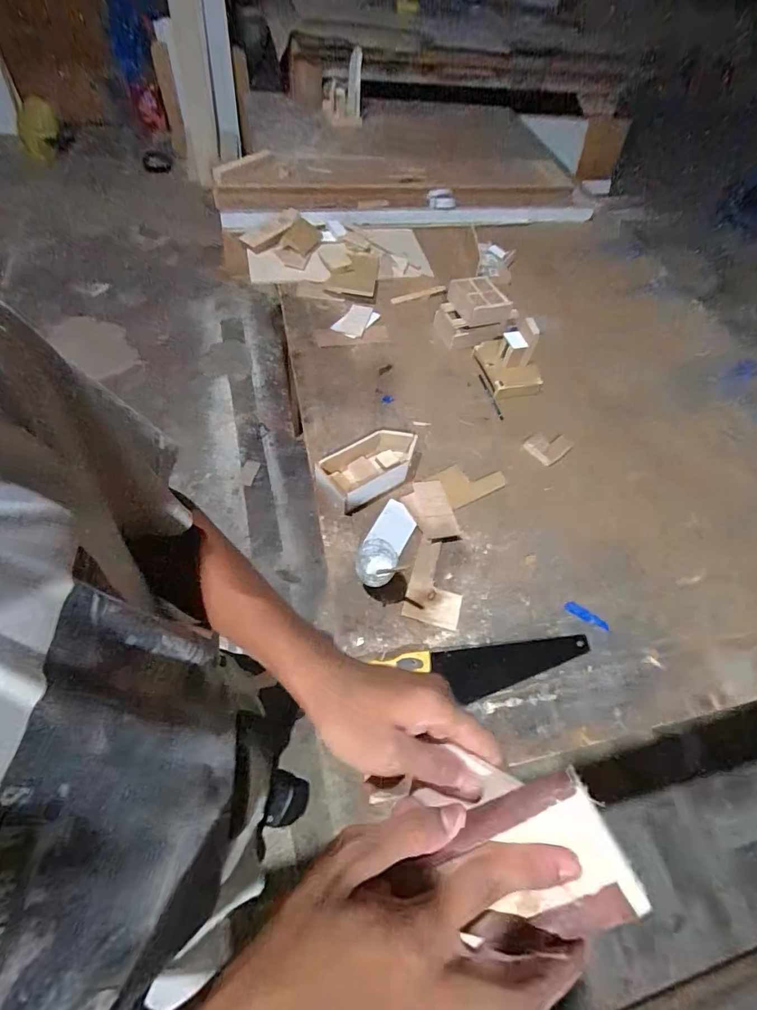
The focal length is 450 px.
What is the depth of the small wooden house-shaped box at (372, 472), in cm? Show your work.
Opposite edges: (323, 488), (416, 435)
Actual size: about 20.8 cm
Size in the image = sqrt((416 - 323)^2 + (488 - 435)^2) = 107 px
Depth = focal length * actual size / size in the image = 450 * 20.8 / 107 = 87.5 cm
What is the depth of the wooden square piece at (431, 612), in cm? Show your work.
Opposite edges: (403, 600), (459, 616)
Actual size: about 9.8 cm
Size in the image = sqrt((459 - 403)^2 + (616 - 600)^2) = 58 px
Depth = focal length * actual size / size in the image = 450 * 9.8 / 58 = 76.0 cm
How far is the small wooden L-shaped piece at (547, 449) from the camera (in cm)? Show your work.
Opposite edges: (522, 447), (572, 447)
Actual size: about 10.8 cm
Size in the image = 572 - 522 = 50 px
Depth = focal length * actual size / size in the image = 450 * 10.8 / 50 = 97.2 cm
